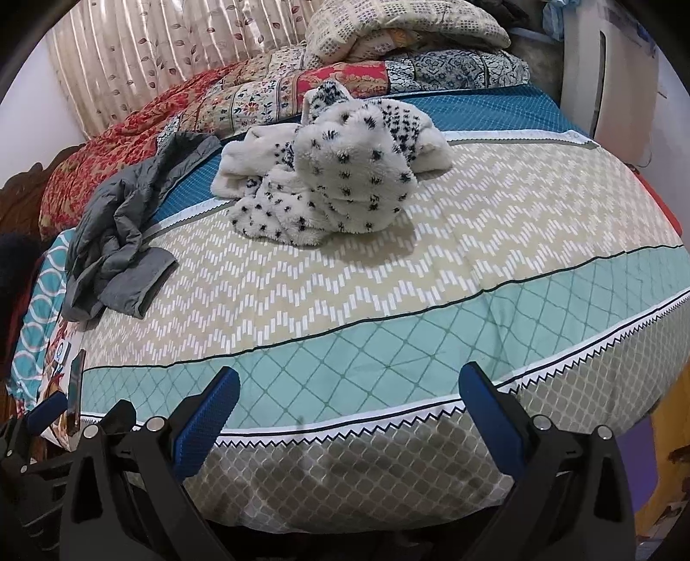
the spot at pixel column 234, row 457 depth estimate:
18.4cm
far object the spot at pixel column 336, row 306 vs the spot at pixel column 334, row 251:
the spot at pixel column 334, row 251
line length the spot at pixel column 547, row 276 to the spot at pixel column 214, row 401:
28.0cm
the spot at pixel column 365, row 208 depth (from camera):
22.7cm
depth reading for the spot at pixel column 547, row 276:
20.3cm
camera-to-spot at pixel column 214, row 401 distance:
8.7cm
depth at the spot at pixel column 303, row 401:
20.5cm
